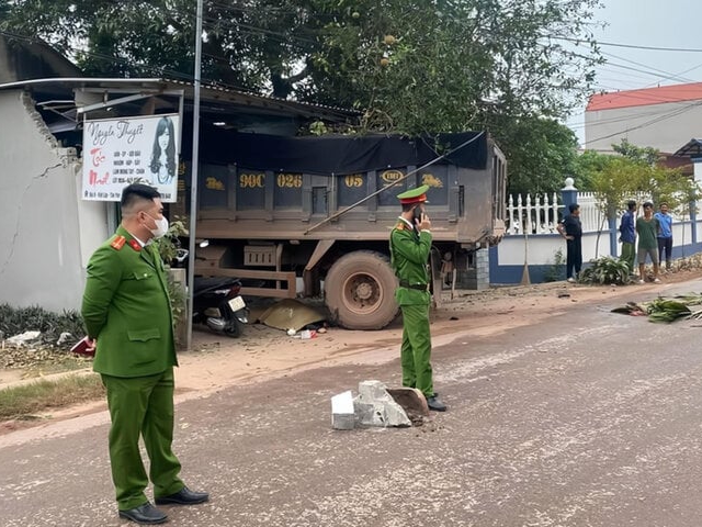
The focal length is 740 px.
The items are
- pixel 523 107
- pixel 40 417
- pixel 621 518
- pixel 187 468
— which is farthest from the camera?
pixel 523 107

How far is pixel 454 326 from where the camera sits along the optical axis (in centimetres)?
1015

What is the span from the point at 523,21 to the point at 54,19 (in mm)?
8310

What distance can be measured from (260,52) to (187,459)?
10.7m

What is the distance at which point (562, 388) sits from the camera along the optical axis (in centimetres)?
628

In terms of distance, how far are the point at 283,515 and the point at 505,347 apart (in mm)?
4889

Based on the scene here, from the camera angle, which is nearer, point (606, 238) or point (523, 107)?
point (523, 107)

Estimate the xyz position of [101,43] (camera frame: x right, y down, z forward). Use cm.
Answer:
(-472, -416, 1414)

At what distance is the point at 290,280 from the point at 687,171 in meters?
21.0

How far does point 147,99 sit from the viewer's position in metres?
9.24

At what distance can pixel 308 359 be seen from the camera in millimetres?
8347

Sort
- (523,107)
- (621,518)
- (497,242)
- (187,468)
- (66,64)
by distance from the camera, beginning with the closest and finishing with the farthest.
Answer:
(621,518) → (187,468) → (497,242) → (523,107) → (66,64)

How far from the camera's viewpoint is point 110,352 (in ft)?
12.3

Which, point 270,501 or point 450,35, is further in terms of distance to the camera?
point 450,35

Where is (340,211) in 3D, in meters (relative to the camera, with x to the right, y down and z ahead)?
(-0.14, -0.71, 10.07)

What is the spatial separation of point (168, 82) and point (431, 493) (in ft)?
20.1

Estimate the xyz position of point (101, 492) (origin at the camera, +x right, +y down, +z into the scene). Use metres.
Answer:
(-1.44, 1.32, 4.32)

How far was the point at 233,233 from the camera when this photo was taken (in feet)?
34.2

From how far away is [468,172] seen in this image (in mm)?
9590

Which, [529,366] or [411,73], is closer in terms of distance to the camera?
[529,366]

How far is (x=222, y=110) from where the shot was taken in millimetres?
10866

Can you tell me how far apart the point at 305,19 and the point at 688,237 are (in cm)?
1269

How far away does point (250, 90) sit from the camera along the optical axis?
14376mm
